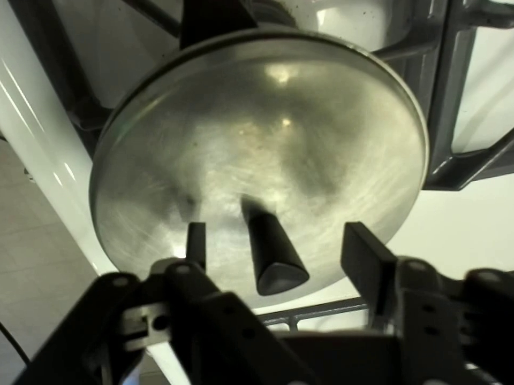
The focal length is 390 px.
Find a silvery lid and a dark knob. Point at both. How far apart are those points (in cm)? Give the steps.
Silvery lid: pixel (258, 139), depth: about 14.1 cm
Dark knob: pixel (271, 257), depth: about 14.6 cm
Offset in the image plane: about 4.3 cm
Depth offset = 14.6 - 14.1 = 0.5 cm
Total distance = sqrt(offset in the image plane^2 + depth offset^2) = sqrt(4.3^2 + 0.5^2) = 4.3 cm
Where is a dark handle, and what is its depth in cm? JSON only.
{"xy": [215, 22], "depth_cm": 14.9}
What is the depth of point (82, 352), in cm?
8.8
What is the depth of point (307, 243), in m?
0.182
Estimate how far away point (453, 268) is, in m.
0.395
